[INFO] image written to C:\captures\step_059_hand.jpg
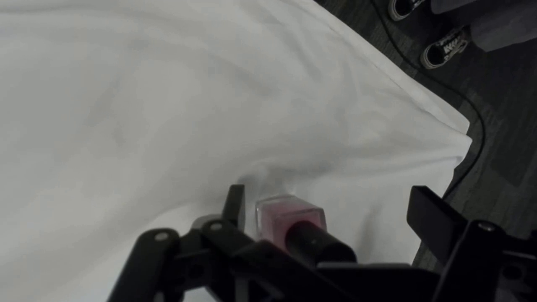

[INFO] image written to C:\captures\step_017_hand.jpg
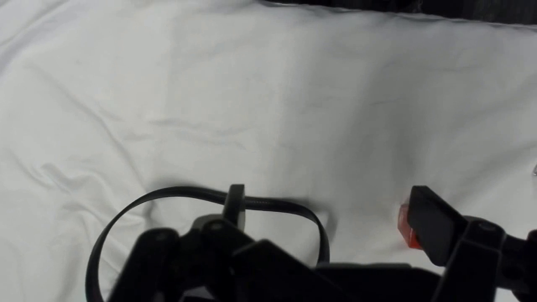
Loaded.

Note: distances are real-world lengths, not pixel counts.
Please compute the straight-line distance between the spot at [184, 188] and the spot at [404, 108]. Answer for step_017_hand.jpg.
24.3 cm.
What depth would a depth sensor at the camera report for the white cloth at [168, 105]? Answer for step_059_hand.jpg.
17.6 cm.
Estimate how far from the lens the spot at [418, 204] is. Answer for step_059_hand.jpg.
15.1 cm.
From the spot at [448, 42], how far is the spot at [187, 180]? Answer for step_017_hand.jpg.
29.6 cm.
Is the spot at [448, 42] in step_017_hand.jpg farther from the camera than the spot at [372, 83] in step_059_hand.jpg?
Yes.
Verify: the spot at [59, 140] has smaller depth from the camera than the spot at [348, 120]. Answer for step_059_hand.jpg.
Yes.
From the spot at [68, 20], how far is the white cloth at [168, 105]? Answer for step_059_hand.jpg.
6.7 cm.
